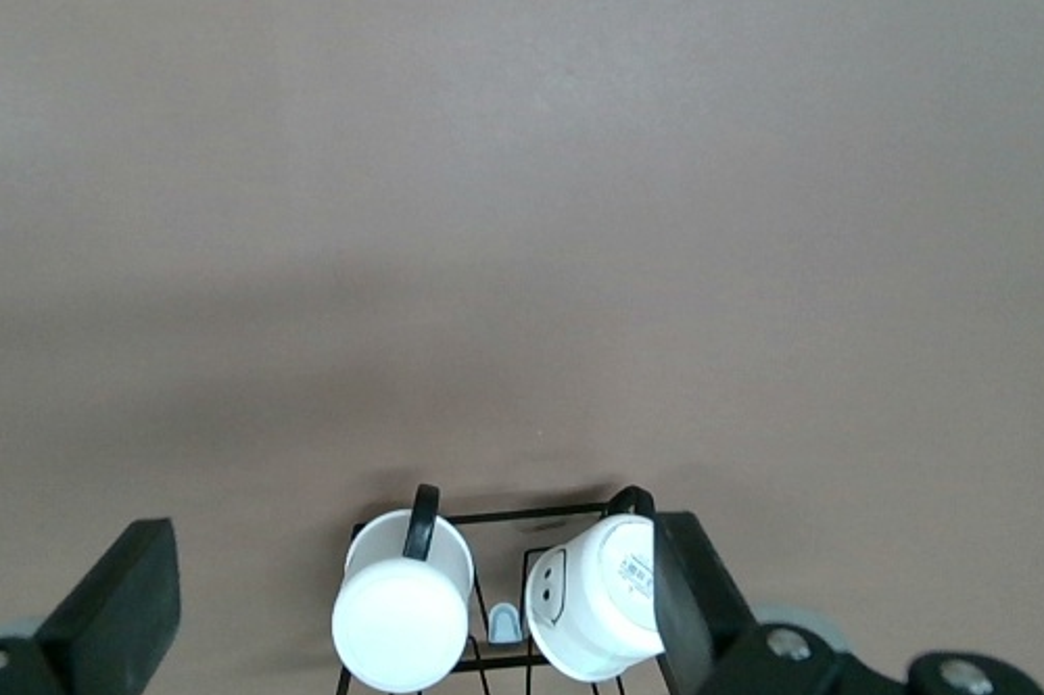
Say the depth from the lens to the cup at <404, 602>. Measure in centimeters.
50.7
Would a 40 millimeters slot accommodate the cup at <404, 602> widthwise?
no
